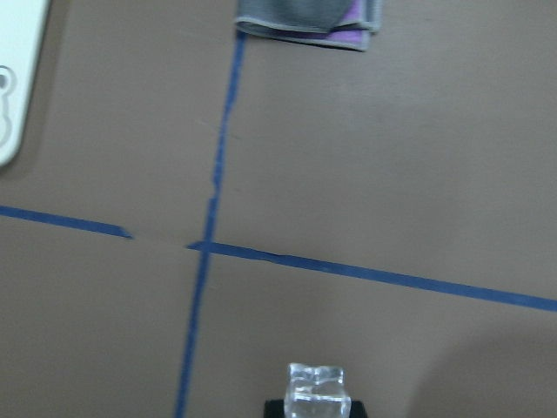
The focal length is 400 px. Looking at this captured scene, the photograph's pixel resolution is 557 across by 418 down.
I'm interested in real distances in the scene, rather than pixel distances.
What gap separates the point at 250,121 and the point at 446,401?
307 millimetres

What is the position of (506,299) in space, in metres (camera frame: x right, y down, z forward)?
(0.197, 0.079, 0.349)

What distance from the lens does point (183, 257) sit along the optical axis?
1.256 feet

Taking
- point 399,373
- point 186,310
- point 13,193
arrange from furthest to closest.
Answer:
point 13,193 → point 186,310 → point 399,373

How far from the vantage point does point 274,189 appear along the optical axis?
1.245 feet

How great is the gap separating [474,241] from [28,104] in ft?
1.499

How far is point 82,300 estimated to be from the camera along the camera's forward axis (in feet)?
1.280

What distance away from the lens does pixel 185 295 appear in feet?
1.245

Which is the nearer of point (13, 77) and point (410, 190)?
point (410, 190)

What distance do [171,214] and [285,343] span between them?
0.161m

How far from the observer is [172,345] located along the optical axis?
0.376 meters

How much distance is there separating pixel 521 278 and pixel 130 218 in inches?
14.23

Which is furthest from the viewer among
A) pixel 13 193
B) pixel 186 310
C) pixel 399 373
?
pixel 13 193

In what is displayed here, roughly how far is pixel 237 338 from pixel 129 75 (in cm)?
28.0

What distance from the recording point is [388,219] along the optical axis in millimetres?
366

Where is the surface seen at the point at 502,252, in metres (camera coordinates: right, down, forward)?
(0.196, 0.039, 0.353)

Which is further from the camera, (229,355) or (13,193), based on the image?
(13,193)

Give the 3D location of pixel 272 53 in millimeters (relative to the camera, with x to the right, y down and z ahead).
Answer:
(-7, -150, 391)

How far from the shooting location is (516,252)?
0.352 metres

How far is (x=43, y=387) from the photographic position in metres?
0.386

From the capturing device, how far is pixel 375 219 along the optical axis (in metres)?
0.367

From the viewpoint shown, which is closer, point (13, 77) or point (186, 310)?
point (186, 310)

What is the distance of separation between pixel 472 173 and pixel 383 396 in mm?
213
